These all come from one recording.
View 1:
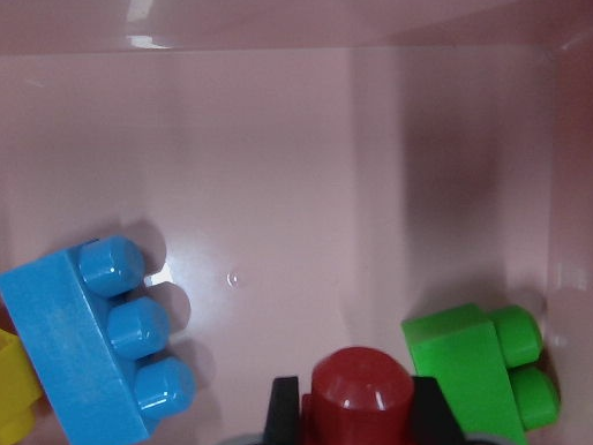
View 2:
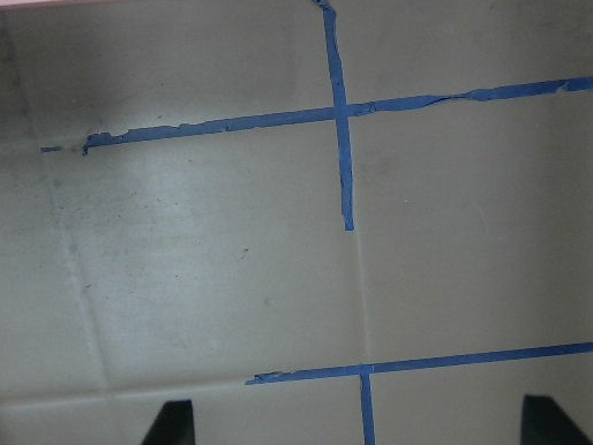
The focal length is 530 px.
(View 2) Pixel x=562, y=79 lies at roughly 41.8 centimetres from the camera.
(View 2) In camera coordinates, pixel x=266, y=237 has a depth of 47.0 centimetres.
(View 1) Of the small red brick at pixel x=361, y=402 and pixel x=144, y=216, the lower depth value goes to the small red brick at pixel x=361, y=402.
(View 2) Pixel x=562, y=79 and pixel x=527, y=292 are 18.7 centimetres apart.
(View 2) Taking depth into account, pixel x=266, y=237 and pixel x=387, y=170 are 12.1 centimetres apart.
